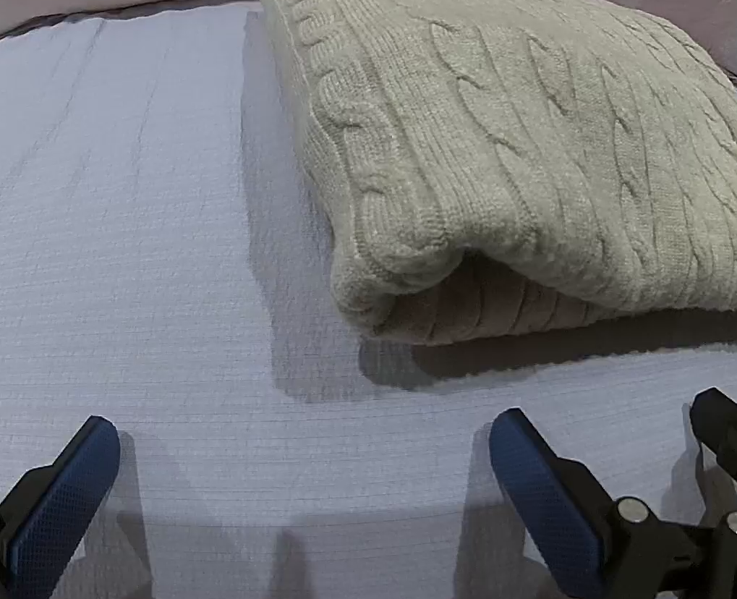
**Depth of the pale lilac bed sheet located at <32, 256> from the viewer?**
about 12.6cm

